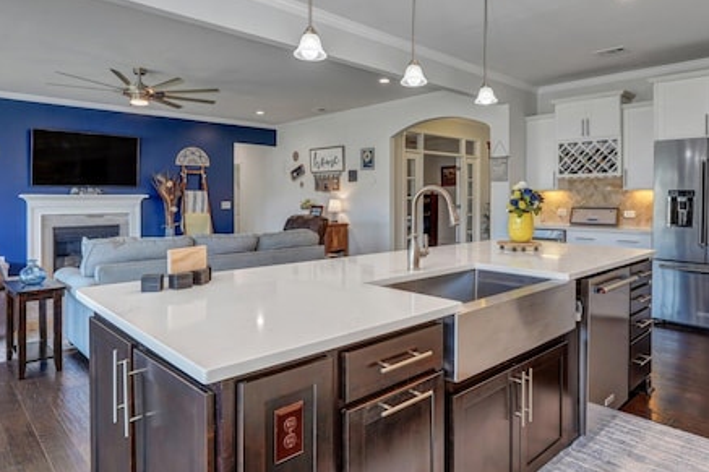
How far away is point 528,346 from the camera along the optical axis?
6.18 feet

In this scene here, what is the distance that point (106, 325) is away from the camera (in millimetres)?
1626

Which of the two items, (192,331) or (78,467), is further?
(78,467)

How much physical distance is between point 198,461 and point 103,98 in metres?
6.98

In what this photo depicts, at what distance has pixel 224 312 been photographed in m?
1.49

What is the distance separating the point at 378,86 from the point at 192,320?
199 inches

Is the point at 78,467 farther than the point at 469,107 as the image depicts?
No

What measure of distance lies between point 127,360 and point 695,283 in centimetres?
475

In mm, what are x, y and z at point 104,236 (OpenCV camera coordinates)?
(-3832, -32, 7384)

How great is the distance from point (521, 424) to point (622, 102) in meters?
4.38

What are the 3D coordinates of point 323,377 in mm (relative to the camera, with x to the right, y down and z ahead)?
(-76, 358, 1236)

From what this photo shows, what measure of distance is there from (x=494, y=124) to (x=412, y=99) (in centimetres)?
138

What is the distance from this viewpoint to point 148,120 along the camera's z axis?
7710mm

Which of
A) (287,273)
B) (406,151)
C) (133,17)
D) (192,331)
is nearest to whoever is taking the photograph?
(192,331)

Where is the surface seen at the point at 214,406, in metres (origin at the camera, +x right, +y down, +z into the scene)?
(-0.31, 0.38, 1.10)

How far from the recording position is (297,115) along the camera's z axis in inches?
320

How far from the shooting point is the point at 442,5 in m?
3.39

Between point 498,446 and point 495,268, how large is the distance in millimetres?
951

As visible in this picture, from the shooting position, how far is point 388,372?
1373mm

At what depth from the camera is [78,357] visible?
3827 mm

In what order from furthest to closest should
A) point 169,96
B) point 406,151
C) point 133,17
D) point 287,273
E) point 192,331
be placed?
point 406,151
point 169,96
point 133,17
point 287,273
point 192,331

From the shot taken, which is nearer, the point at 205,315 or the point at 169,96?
the point at 205,315

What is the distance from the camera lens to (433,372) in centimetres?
154
